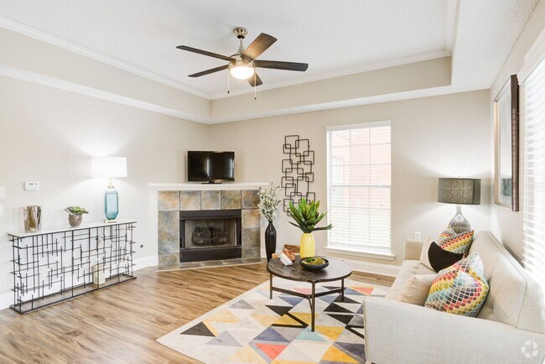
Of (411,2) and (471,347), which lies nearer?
(471,347)

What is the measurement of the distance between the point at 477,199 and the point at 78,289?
16.0ft

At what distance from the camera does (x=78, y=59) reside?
141 inches

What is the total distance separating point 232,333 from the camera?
2715 millimetres

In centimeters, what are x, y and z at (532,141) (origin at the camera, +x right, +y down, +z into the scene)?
(182, -28, 213)

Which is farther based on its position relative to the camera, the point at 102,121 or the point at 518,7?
the point at 102,121

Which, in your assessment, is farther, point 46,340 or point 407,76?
point 407,76

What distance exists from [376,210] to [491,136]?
171 centimetres

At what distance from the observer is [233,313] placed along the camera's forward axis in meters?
3.11

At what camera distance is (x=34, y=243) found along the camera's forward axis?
3518 millimetres

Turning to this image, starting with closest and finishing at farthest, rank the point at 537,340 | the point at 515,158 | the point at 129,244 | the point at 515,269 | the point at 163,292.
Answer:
the point at 537,340
the point at 515,269
the point at 515,158
the point at 163,292
the point at 129,244

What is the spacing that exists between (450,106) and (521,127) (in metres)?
1.77

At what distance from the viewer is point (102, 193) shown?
168 inches

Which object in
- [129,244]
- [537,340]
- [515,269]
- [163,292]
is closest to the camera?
[537,340]

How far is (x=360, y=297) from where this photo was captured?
11.5 ft

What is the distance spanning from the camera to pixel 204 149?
5.98m

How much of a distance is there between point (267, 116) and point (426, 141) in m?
2.56

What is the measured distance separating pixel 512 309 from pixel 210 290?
3.09 metres

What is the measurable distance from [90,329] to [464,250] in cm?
349

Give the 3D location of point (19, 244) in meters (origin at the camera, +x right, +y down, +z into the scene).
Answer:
(-2.80, 0.69, 3.38)

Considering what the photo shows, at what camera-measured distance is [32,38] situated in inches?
125

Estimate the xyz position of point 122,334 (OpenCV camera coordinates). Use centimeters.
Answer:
(-134, 136, 273)

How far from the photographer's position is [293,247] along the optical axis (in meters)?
5.08
